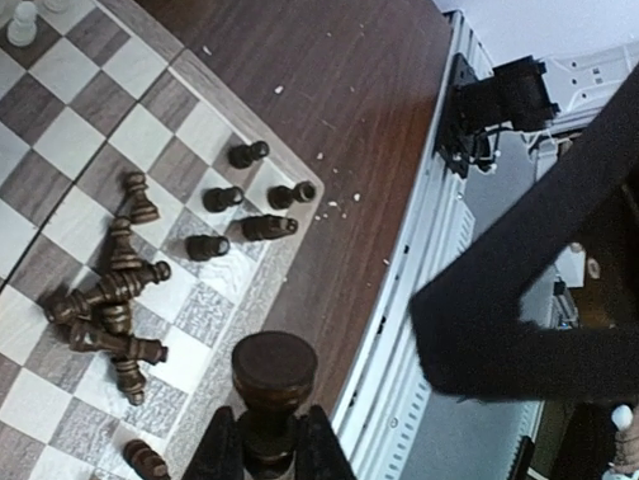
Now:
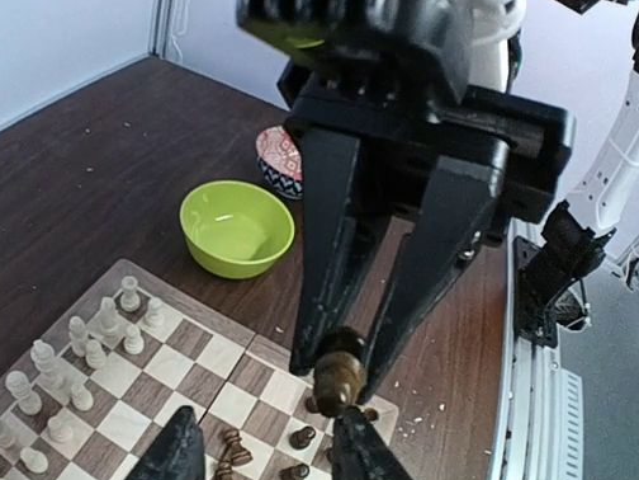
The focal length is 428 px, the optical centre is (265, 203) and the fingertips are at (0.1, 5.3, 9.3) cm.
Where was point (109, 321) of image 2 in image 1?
out of view
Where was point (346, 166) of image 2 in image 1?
out of view
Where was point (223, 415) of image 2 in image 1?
[127, 150]
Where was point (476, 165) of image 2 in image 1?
out of view
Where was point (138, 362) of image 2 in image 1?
[23, 59]
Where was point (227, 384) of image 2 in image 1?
[138, 106]
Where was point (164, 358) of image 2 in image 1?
[59, 57]
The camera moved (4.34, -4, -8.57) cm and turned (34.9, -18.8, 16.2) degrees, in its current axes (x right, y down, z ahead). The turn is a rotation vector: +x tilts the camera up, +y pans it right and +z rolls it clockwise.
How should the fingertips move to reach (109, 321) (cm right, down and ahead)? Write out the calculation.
Same point in image 1: out of view, so can't triangulate
Depth: about 30.8 cm
Right of the camera: about -12.1 cm
Down from the camera: about 9.1 cm
From the fingertips = (right, down, depth) - fingertips = (-12.1, 9.1, 30.8) - (0.1, 5.3, 9.3) = (-12.2, 3.8, 21.5) cm
Between the fingers? no
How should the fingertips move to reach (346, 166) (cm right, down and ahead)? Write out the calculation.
Same point in image 1: out of view, so can't triangulate
Depth: about 12.4 cm
Right of the camera = (x - centre x) * depth / focal length = (346 - 265) * 12.4 / 428 = 2.3 cm
Down from the camera = (y - centre y) * depth / focal length = (166 - 203) * 12.4 / 428 = -1.1 cm
From the fingertips = (right, down, depth) - fingertips = (2.3, -1.1, 12.4) - (0.1, 5.3, 9.3) = (2.2, -6.4, 3.1) cm
Between the fingers? no
